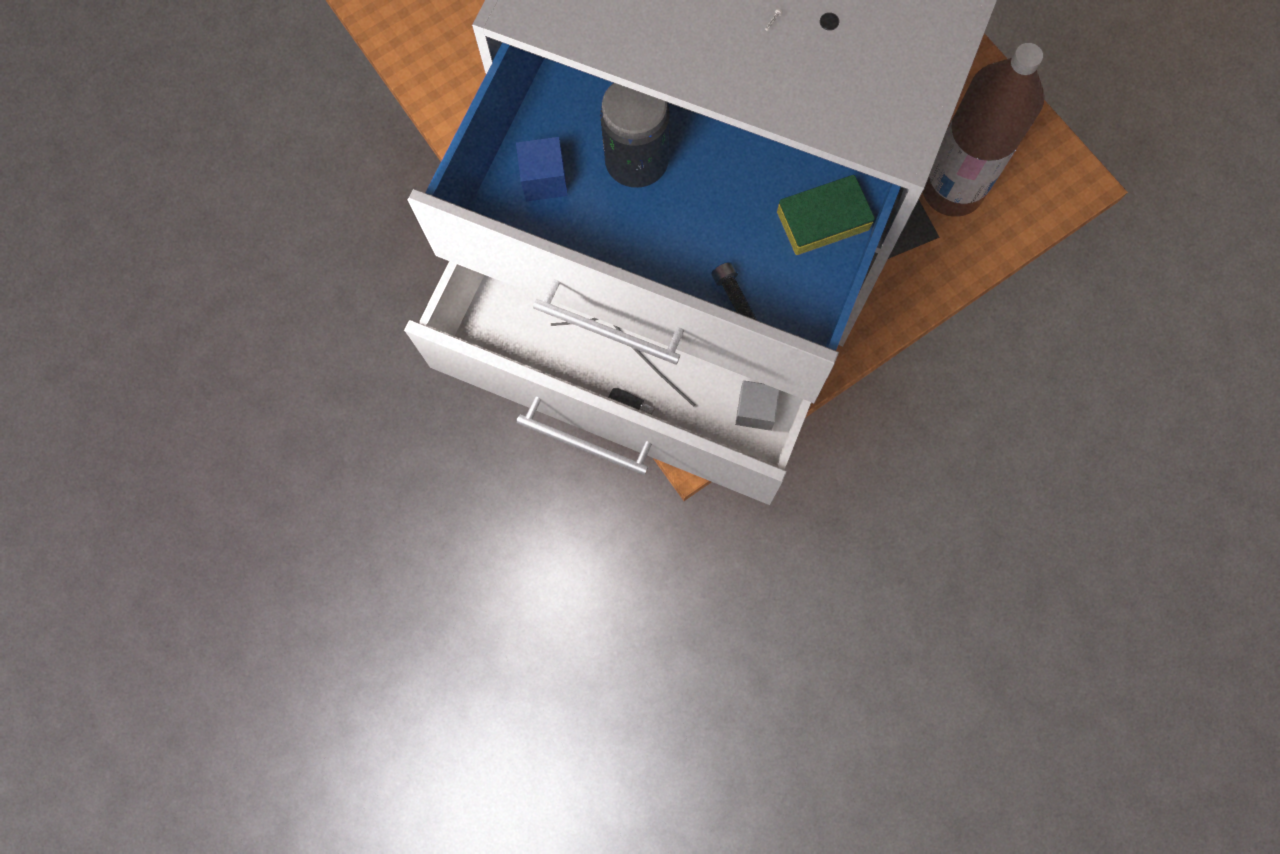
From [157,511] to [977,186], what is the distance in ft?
5.439

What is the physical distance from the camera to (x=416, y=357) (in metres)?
2.180

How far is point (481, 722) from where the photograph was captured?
1992mm

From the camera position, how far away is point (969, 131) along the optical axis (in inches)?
50.08

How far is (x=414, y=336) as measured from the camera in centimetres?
113.0

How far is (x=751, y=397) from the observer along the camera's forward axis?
118.4cm

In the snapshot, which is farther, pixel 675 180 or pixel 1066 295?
pixel 1066 295

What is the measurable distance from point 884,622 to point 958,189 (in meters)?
0.942

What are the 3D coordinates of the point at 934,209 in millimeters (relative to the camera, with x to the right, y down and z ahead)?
(408, -301, 1458)

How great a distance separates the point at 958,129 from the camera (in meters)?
1.294

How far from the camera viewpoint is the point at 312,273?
223.2 cm

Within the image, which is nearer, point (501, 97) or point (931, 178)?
point (501, 97)

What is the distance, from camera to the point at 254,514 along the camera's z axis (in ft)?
6.896

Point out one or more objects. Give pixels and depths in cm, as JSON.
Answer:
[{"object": "bolt", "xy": [732, 288], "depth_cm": 108.8}, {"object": "cube", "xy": [757, 405], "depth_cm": 118.2}]

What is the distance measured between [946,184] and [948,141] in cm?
7.2

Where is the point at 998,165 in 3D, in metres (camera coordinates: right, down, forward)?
(0.450, -0.329, 1.323)

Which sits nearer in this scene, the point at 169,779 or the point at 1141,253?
the point at 169,779

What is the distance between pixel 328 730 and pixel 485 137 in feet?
4.338
